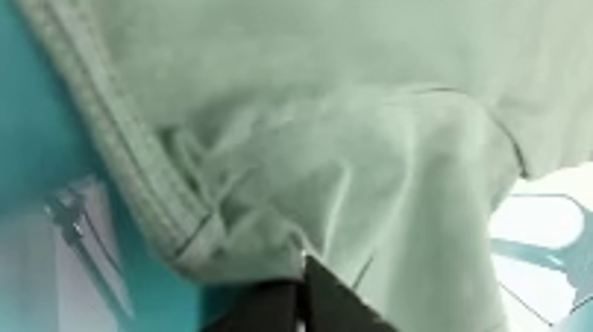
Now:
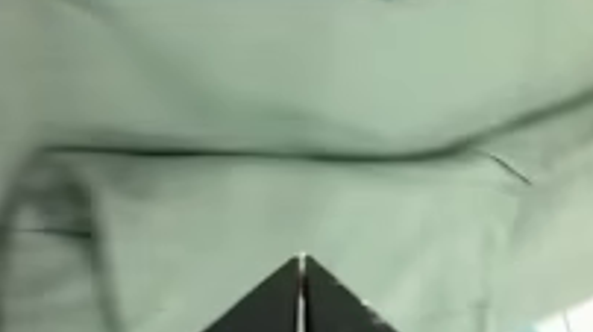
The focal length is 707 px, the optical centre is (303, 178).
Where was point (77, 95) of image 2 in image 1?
out of view
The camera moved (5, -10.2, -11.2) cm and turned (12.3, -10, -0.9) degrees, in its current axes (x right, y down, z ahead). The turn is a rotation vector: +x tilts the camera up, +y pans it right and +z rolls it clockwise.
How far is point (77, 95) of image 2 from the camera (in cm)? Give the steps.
In image 1: out of view, so can't triangulate
Estimated depth: about 27.2 cm
